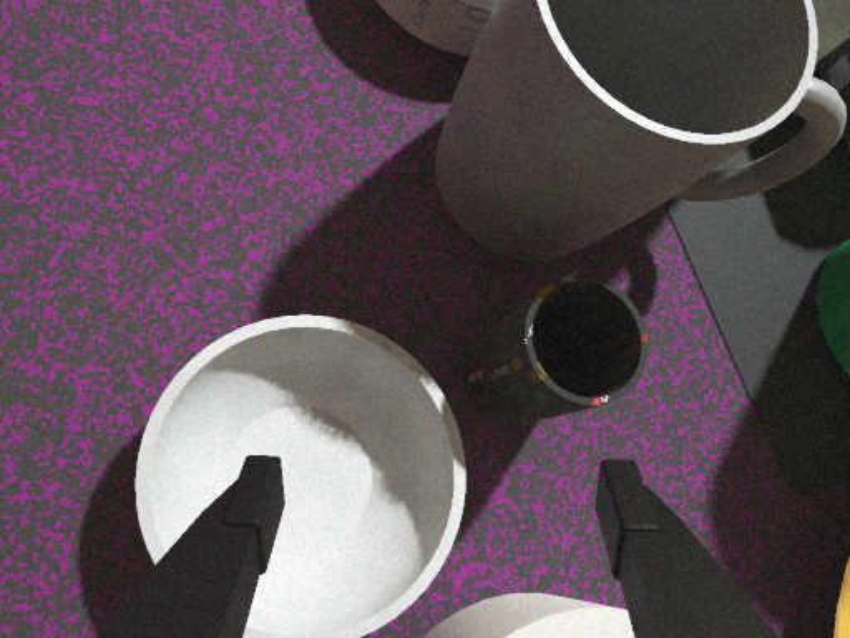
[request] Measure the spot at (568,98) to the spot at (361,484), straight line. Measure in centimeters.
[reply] 13cm
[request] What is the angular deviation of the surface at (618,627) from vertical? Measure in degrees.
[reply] 90°
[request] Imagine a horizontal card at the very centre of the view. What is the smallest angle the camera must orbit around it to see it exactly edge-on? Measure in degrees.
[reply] 69°
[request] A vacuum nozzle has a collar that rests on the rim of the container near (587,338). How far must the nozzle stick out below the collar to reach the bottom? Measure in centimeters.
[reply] 5cm
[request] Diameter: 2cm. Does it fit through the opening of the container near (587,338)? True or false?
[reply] True
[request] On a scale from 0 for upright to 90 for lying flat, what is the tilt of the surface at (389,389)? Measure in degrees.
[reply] 36°
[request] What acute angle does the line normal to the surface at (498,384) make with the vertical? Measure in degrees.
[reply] 88°
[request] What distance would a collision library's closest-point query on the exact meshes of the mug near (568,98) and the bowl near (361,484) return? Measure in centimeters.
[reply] 5cm
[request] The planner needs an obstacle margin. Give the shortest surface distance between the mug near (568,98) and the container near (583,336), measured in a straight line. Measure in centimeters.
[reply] 2cm
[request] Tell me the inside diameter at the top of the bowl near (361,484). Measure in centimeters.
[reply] 8cm
